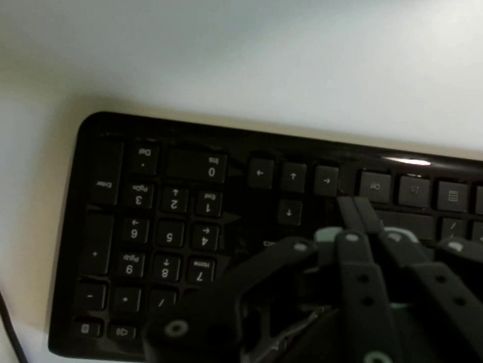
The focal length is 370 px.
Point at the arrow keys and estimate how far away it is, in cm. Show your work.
Position in the image: (294, 177)
Edges: (292, 191), (295, 163)
Apparent size = √((295 − 292)² + (191 − 163)²) = 28 px
True size ≈ 1.6 cm
Depth = focal length × true size / apparent size = 370 × 1.6 / 28 = 21.1 cm
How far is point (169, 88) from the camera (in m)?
0.218
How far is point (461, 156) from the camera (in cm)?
23.5
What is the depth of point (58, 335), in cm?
20.2
